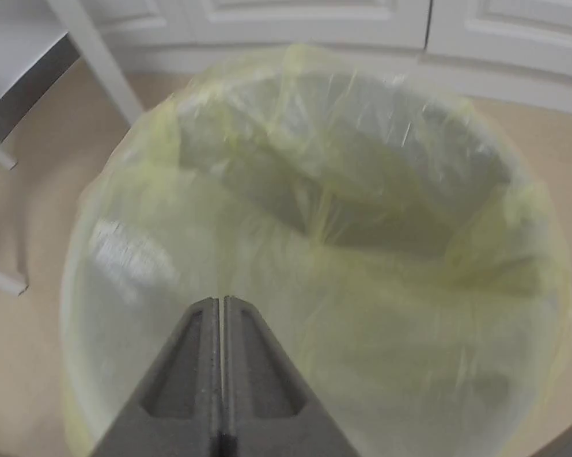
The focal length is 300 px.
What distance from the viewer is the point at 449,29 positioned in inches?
13.27

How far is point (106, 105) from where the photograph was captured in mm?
565

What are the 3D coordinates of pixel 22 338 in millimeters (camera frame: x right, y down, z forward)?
(-385, 201, 351)

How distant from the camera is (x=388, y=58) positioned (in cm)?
41.8

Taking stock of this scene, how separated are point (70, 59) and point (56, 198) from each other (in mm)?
586

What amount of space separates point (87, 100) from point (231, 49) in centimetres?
41.9

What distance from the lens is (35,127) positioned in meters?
0.576

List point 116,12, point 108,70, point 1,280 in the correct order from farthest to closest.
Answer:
point 116,12
point 1,280
point 108,70

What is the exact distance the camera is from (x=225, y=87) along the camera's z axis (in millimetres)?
170

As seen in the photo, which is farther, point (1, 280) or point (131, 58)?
point (131, 58)

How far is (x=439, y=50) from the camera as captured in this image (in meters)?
0.372

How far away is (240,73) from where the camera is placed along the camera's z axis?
6.71 inches

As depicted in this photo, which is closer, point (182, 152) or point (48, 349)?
point (182, 152)

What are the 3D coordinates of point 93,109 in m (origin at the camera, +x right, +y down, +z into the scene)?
(-0.453, -0.266, 0.567)

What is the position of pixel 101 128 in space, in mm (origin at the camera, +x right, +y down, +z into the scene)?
(-395, -203, 533)

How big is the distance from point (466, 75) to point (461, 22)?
0.097m

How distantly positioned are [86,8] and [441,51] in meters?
0.697

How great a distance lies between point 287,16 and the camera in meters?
0.383

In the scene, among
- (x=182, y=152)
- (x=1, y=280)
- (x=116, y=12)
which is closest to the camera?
(x=182, y=152)

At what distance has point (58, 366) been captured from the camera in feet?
1.099

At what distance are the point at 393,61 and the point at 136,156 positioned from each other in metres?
0.438

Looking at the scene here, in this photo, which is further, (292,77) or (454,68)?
(454,68)

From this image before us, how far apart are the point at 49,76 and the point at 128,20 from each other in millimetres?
449
